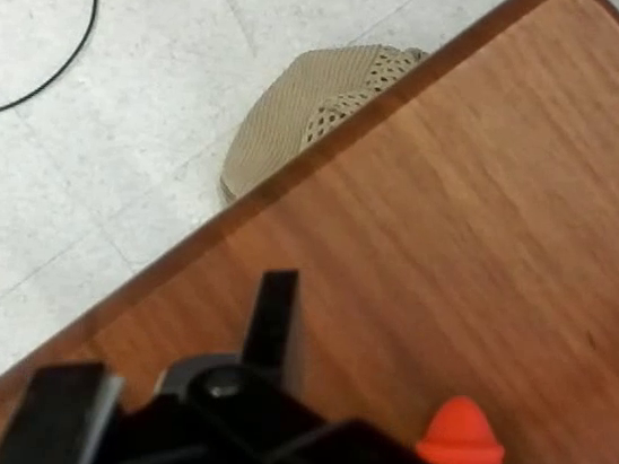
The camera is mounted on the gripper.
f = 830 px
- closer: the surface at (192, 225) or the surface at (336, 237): surface at (336, 237)
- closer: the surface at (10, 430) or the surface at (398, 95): surface at (10, 430)
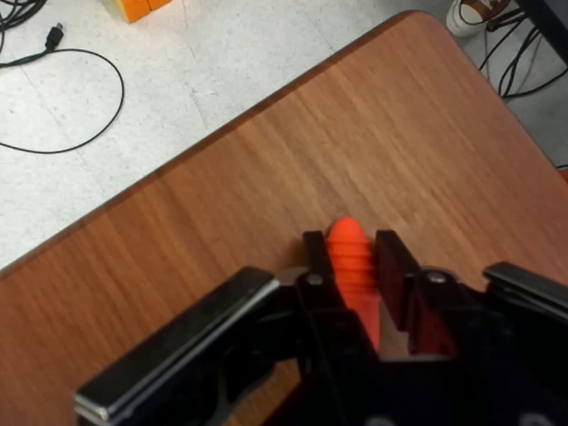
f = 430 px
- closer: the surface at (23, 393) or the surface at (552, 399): surface at (552, 399)
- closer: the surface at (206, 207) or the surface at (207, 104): surface at (206, 207)
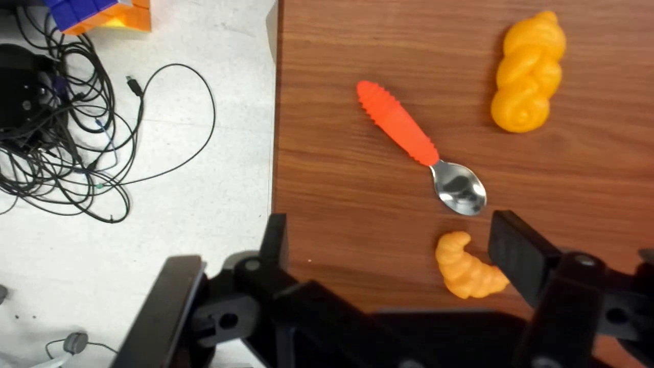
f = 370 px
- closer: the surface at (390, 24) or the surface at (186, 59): surface at (390, 24)
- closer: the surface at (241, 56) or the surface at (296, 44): surface at (296, 44)
